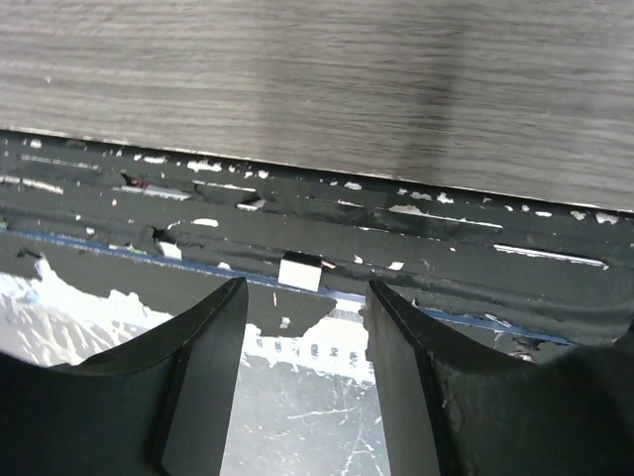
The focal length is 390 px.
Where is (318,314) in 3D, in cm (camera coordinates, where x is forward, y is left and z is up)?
(19.7, -0.3, -3.6)

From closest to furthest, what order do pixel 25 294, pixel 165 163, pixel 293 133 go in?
pixel 293 133, pixel 165 163, pixel 25 294

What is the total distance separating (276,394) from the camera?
25.9cm

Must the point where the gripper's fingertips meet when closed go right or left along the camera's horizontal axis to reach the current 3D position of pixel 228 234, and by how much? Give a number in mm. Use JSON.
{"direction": "left", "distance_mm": 37}

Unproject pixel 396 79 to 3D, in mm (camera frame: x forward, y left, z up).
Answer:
(120, -26, 50)

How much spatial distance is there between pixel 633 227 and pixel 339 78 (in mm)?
110

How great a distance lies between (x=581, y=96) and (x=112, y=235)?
0.209 metres

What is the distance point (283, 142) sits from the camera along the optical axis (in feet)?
0.473

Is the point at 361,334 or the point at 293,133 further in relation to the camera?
the point at 361,334

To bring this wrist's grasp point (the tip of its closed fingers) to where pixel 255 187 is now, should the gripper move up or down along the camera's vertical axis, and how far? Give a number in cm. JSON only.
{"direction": "up", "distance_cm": 4.0}

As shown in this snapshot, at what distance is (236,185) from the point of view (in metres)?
0.163

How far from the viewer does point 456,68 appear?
114mm

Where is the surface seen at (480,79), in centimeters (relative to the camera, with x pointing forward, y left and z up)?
(11.4, -5.0, 4.8)

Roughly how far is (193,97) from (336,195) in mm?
64

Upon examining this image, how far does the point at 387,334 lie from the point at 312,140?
0.241ft

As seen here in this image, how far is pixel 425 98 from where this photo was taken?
12.1 centimetres

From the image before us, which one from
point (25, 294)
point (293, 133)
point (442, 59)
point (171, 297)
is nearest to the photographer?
point (442, 59)

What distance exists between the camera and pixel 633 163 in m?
0.117

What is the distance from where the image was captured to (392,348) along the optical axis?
0.103m

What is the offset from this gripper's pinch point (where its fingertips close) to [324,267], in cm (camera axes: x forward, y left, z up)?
(2.9, -0.8, 0.7)

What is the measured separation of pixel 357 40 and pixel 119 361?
0.106m

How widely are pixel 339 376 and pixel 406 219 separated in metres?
0.117

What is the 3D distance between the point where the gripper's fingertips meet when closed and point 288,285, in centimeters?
4.1

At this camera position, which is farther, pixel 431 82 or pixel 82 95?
pixel 82 95

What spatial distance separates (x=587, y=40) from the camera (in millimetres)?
101

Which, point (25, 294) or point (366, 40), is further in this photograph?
point (25, 294)

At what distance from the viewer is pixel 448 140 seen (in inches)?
5.02
